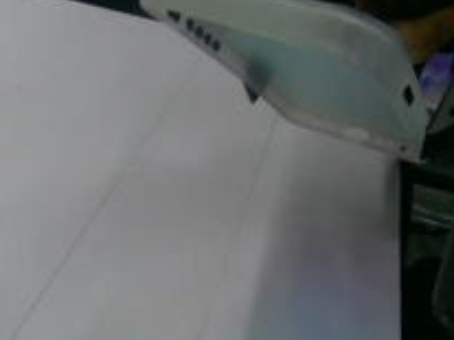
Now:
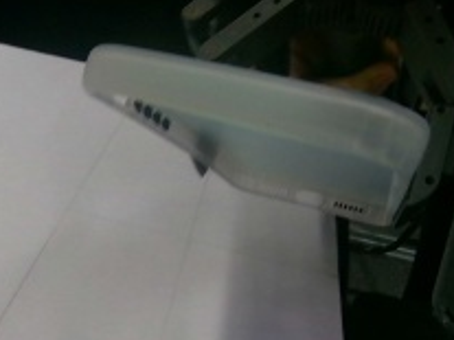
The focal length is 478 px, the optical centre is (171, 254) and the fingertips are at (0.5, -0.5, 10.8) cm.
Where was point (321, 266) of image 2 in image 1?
[382, 220]
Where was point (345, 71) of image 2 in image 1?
[415, 12]
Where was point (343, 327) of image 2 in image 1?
[400, 290]
